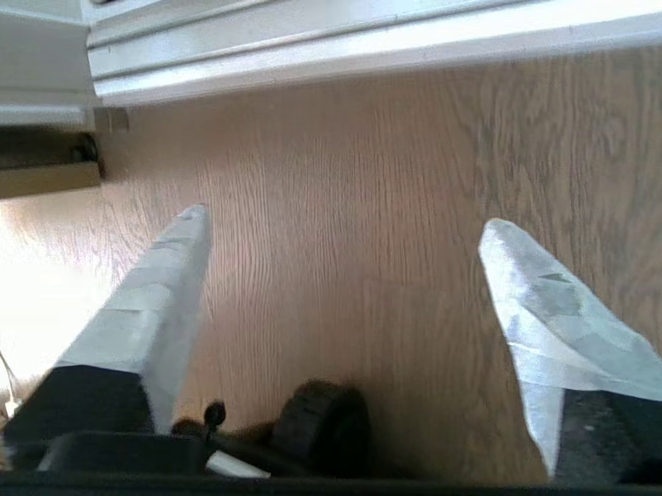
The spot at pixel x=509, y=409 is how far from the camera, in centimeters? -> It's 47.6 centimeters away.
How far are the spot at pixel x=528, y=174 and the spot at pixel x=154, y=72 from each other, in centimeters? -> They're about 44.0 centimeters apart.
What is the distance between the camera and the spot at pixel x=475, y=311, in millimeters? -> Close to 470 millimeters.
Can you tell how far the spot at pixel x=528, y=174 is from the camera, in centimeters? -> Its depth is about 41.1 centimeters.
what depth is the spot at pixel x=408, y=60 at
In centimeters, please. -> About 38.4 centimeters from the camera.
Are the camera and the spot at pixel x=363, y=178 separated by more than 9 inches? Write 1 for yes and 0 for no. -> 1
